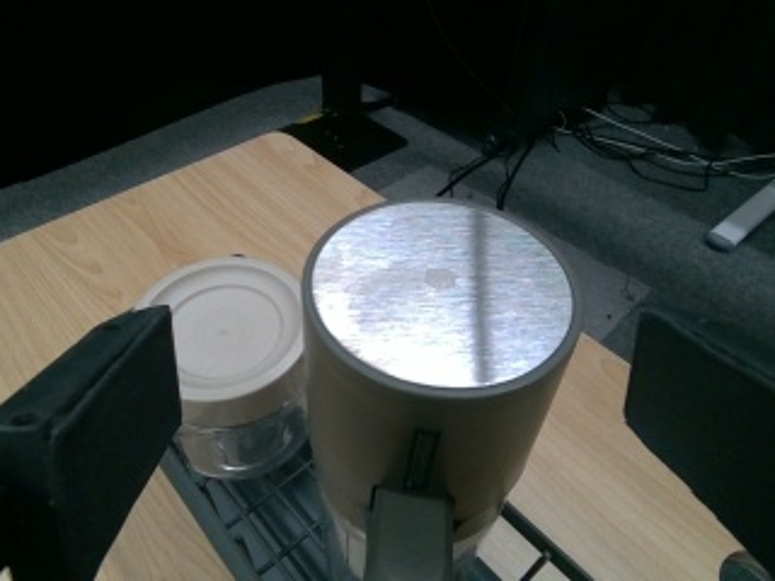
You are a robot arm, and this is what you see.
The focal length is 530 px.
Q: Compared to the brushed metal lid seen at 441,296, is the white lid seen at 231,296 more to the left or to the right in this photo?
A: left
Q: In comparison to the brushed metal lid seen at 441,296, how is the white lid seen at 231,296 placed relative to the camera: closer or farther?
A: farther
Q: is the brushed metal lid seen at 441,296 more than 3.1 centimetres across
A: yes
